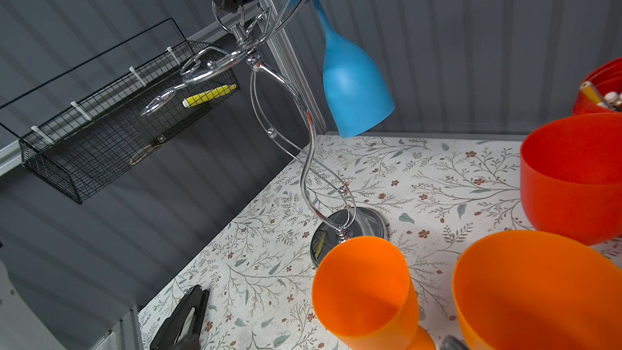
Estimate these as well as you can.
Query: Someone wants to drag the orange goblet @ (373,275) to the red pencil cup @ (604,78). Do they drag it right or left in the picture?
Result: Right
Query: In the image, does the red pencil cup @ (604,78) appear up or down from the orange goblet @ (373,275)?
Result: Up
